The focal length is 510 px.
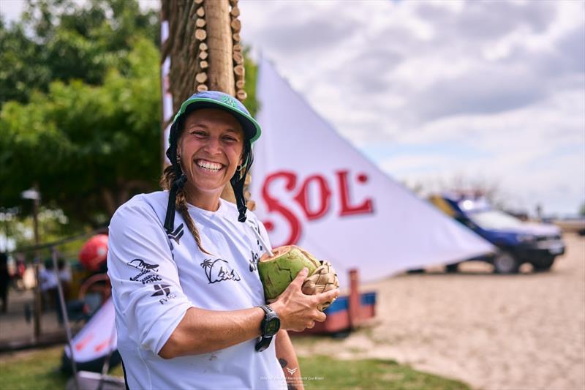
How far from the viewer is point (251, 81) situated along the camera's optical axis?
11.3 meters

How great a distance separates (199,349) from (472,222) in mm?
14699

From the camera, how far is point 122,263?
1.41 m

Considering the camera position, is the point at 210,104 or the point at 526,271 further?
the point at 526,271

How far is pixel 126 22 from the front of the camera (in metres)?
14.1

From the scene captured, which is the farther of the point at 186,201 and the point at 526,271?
the point at 526,271

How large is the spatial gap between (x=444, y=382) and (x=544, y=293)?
6.26 metres

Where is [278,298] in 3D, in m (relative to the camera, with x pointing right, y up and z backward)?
(-0.04, -0.32, -1.56)

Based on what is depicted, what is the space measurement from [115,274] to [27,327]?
36.4 feet

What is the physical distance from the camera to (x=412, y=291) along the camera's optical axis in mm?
12812

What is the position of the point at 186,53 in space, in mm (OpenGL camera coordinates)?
(-534, 718, -2590)

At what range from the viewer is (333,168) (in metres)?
7.73

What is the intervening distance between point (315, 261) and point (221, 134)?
1.74 ft

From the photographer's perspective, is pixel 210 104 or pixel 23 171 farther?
pixel 23 171

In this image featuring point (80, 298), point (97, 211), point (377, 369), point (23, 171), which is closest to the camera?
point (377, 369)

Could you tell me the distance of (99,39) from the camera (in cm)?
1399

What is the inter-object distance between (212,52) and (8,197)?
10.8 metres

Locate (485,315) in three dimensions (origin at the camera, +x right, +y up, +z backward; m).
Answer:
(3.47, -2.15, -9.18)

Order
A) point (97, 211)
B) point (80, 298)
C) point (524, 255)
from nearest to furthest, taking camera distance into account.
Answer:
point (80, 298) < point (524, 255) < point (97, 211)

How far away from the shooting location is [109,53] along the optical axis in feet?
44.9

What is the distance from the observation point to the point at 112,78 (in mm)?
11227

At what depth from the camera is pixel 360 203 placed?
7539mm

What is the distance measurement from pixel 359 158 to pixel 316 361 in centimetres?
302
